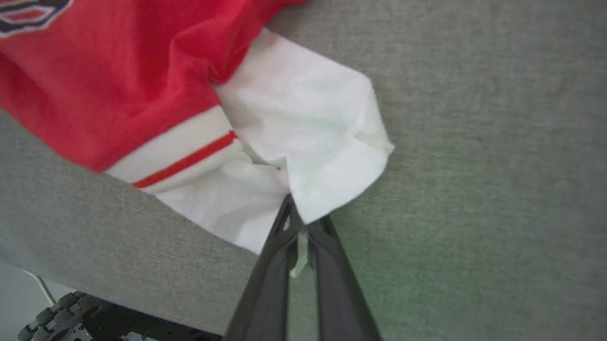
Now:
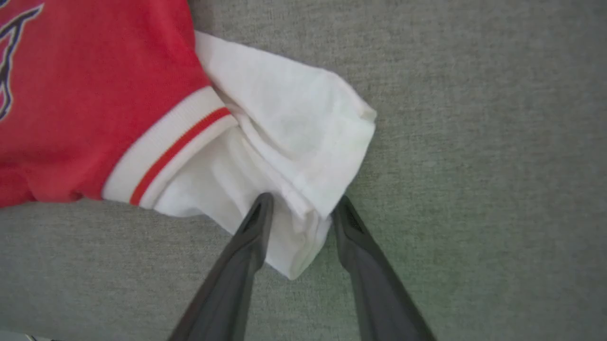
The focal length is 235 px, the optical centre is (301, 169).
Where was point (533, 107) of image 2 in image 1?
out of view
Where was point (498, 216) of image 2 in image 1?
out of view
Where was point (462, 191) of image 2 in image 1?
out of view
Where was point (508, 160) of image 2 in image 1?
out of view
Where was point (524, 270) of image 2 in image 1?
out of view
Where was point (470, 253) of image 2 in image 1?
out of view
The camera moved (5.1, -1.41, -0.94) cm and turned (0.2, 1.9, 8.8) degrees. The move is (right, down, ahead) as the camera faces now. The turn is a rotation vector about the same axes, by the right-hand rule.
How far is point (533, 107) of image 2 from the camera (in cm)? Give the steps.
Match in image 1: out of view, so can't triangulate
Depth ~ 8.9 cm
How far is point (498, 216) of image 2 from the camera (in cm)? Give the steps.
Match in image 1: out of view, so can't triangulate
Depth ~ 9.1 cm
